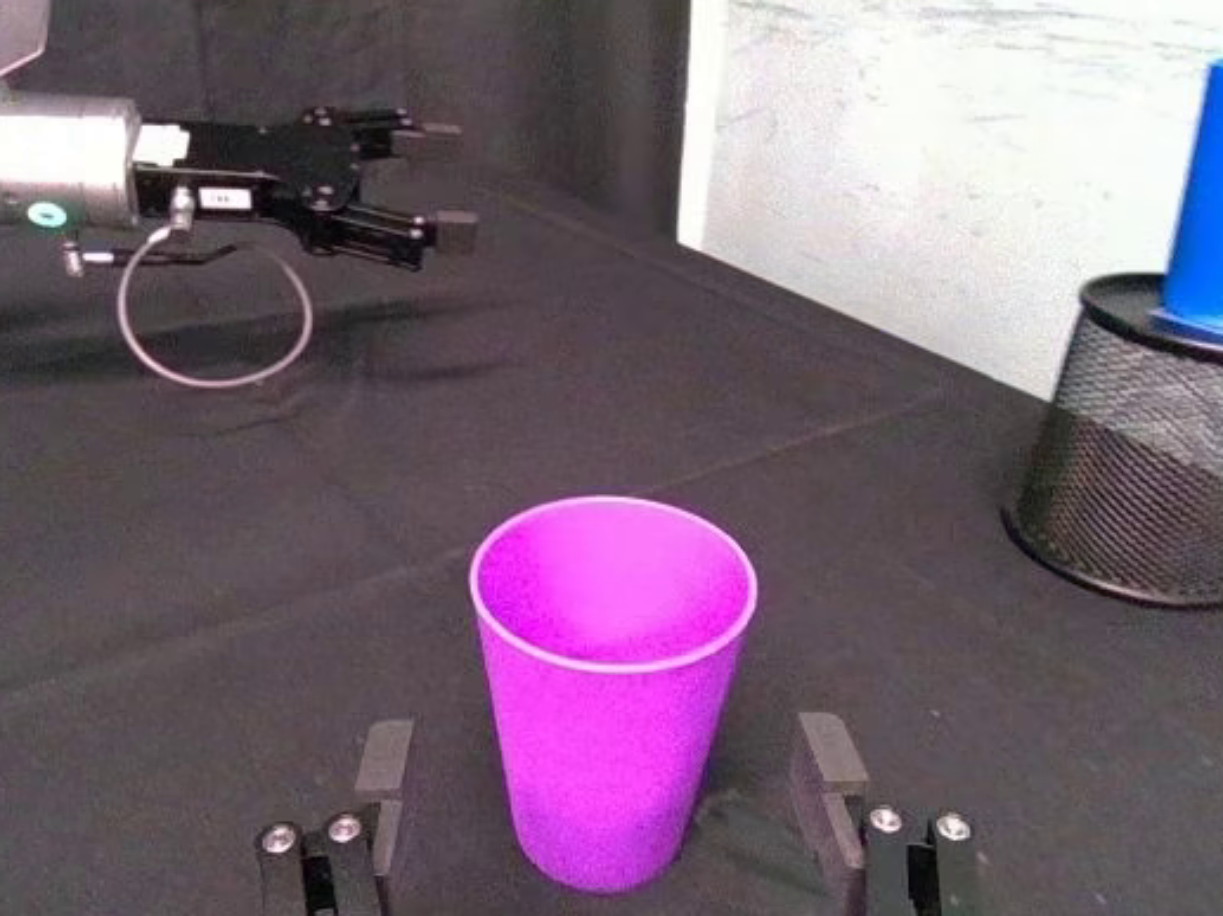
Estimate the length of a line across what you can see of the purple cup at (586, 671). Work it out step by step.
True size ≈ 9.4 cm
Opposite edges: (530, 857), (639, 500)
Size in the image = √((639 - 530)² + (857 - 500)²) = 373 px
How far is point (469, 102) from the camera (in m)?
0.927
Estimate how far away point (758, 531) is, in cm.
37.6
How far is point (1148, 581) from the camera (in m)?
0.332
